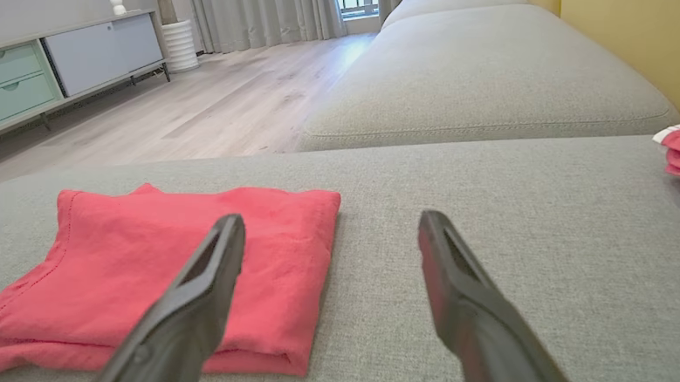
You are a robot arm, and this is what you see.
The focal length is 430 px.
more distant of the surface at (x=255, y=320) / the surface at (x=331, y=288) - The surface at (x=331, y=288)
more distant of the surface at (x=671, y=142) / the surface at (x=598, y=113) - The surface at (x=598, y=113)
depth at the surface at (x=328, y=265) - 26 cm
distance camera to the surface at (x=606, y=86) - 60 cm
